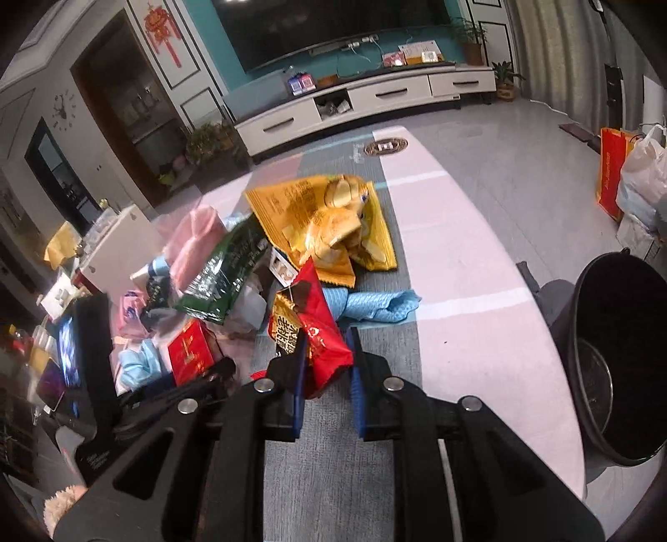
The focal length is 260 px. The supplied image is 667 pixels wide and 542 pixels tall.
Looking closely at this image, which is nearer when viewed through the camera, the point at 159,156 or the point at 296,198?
the point at 296,198

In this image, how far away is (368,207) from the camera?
0.251 m

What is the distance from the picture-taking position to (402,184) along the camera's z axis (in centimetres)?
33.3

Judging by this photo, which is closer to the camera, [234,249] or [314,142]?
[234,249]

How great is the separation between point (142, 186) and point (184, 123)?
3.389 feet

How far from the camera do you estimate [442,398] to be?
155 millimetres

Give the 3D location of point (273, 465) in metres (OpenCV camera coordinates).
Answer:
(-0.045, 0.152, 0.155)

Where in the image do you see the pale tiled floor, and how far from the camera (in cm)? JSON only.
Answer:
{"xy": [520, 175], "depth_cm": 86.2}

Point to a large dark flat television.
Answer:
(333, 33)

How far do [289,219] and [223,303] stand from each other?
94mm

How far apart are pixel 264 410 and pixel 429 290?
185 millimetres

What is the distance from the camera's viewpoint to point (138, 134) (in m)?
2.184

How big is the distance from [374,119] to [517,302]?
6.062ft

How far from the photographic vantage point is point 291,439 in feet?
0.214

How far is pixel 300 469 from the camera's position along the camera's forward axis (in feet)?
0.490

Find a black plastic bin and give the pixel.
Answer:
[616, 362]

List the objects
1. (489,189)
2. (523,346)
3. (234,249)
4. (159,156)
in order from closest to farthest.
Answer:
1. (523,346)
2. (234,249)
3. (489,189)
4. (159,156)

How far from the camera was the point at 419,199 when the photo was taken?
30.2 centimetres

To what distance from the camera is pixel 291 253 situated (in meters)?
0.222

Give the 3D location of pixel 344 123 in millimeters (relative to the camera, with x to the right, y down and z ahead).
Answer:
(102, -1075, 1652)

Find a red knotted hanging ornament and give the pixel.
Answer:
(160,31)
